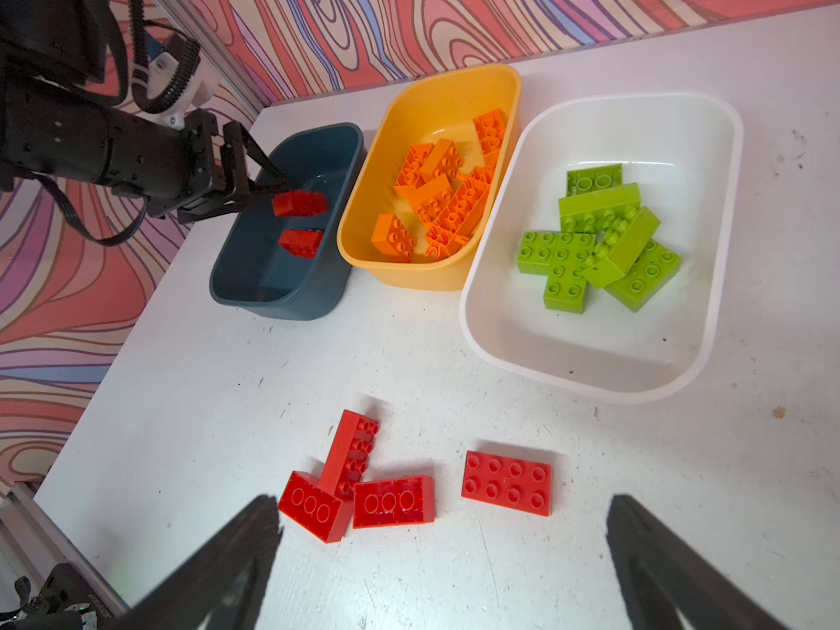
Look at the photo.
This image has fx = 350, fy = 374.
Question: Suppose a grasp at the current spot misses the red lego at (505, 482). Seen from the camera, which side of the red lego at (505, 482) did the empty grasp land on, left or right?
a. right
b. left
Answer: b

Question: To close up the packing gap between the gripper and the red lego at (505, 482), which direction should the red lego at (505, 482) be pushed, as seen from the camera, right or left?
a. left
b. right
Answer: a

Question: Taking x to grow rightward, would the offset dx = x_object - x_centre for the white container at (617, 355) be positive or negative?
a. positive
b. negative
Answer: a

